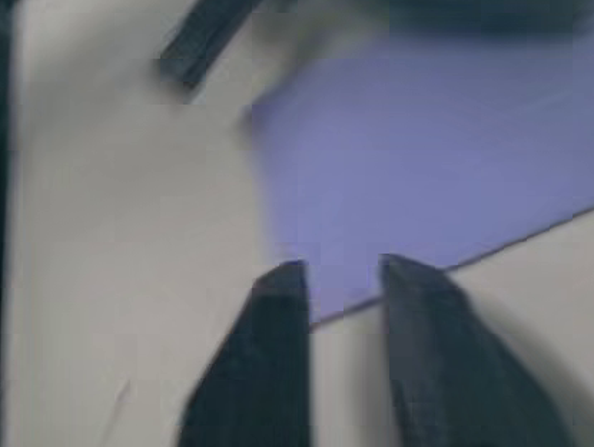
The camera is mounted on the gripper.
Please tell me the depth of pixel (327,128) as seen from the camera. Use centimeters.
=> approximately 14.4 cm
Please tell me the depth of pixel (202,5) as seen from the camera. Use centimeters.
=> approximately 13.4 cm
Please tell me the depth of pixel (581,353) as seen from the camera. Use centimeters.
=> approximately 9.1 cm
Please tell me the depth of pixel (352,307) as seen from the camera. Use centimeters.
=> approximately 11.2 cm
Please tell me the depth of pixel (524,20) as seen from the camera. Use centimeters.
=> approximately 11.5 cm
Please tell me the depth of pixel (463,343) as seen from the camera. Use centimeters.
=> approximately 7.1 cm
